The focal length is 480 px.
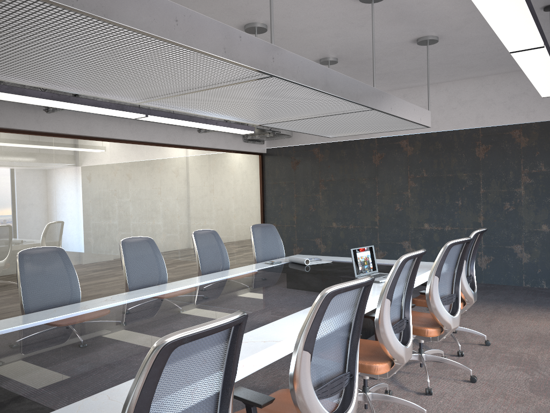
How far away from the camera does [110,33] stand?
2239mm

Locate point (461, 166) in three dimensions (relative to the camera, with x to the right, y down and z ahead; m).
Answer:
(3.11, -0.67, 7.93)

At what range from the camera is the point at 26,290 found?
3.60 m

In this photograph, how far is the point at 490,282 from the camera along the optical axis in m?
7.73

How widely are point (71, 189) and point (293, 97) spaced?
411cm

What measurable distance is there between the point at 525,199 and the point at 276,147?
482 cm

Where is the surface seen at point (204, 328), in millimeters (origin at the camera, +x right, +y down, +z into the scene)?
(-203, 350, 1370)

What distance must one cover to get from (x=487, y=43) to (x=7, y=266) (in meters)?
6.59

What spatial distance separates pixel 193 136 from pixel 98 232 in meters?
2.44

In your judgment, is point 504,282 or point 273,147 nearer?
point 504,282

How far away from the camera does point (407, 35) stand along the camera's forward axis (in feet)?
18.3

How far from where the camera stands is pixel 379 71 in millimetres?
7159

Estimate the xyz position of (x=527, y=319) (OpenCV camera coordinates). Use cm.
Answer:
(295, 132, 557)

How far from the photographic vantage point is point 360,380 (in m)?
3.90

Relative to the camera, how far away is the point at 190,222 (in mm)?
8497

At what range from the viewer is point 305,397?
199 centimetres

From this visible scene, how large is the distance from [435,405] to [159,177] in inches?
227

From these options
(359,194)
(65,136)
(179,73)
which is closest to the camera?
(179,73)

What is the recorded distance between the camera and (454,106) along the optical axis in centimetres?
796

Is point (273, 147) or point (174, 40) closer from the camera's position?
point (174, 40)

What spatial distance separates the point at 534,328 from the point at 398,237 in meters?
3.51

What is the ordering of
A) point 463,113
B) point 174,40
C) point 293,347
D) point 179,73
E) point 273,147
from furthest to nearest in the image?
point 273,147 > point 463,113 > point 179,73 > point 293,347 > point 174,40
